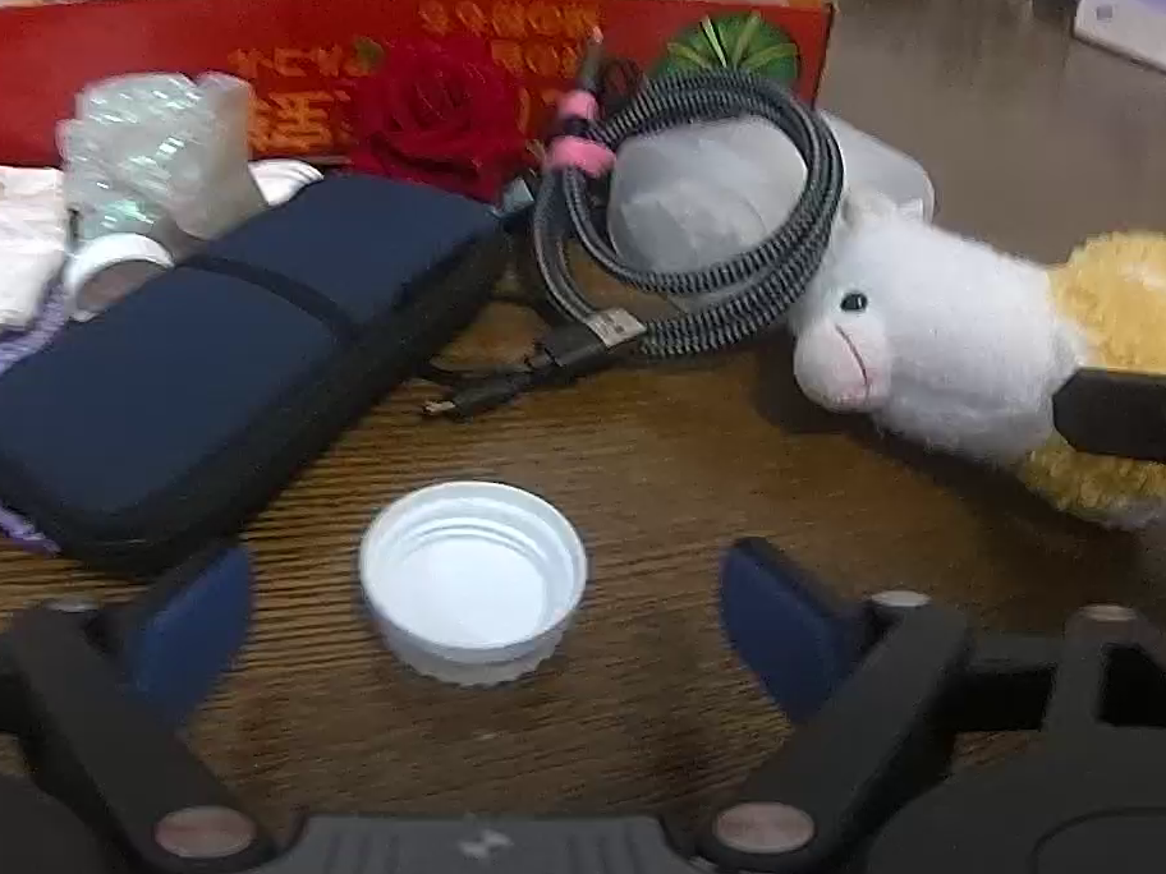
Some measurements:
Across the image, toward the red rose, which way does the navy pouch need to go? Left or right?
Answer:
right
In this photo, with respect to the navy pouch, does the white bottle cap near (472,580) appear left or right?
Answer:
right
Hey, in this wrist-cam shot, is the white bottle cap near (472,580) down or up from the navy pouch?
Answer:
down
